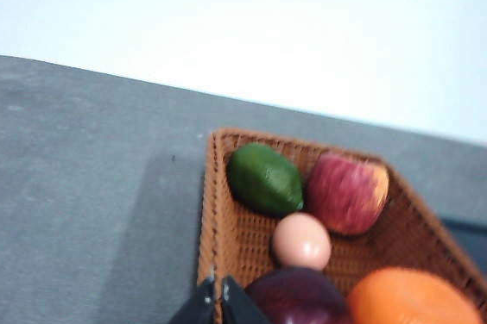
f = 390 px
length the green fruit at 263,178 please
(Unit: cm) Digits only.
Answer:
8.2
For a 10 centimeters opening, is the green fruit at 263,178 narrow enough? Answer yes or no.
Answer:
yes
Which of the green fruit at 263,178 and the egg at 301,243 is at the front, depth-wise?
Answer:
egg
